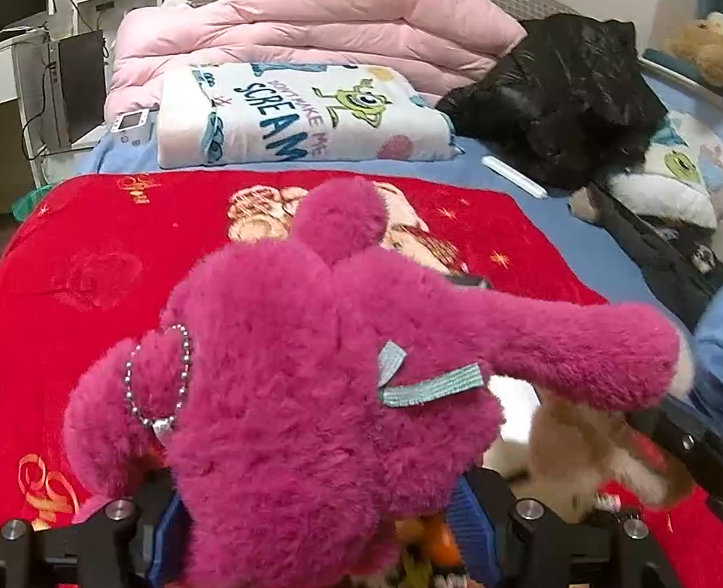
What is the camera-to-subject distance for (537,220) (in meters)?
0.688

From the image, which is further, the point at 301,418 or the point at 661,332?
the point at 661,332

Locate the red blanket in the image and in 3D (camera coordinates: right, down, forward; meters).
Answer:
(67, 286), at (-0.320, -0.016, 0.341)

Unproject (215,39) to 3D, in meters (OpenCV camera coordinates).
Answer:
(-0.359, -0.683, 0.821)

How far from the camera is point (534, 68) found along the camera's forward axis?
74.4 centimetres

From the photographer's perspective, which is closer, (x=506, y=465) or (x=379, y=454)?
(x=379, y=454)

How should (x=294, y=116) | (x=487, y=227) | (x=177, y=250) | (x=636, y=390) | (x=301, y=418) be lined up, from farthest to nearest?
(x=294, y=116), (x=487, y=227), (x=177, y=250), (x=636, y=390), (x=301, y=418)

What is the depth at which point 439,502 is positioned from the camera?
0.276 ft

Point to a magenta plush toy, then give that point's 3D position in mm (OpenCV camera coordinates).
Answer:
(297, 401), at (-12, 21, 74)

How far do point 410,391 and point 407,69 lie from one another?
42.60 inches

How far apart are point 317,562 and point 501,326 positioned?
2.91 inches

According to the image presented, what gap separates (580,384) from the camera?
103mm

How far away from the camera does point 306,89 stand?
2.387 feet

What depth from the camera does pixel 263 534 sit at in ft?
0.223

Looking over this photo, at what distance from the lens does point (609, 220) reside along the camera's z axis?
74.0cm

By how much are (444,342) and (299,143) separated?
64.5 centimetres

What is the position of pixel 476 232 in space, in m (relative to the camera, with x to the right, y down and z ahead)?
(0.172, -0.092, 0.563)

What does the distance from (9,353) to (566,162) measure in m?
1.011

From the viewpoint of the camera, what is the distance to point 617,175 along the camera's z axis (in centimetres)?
82.3
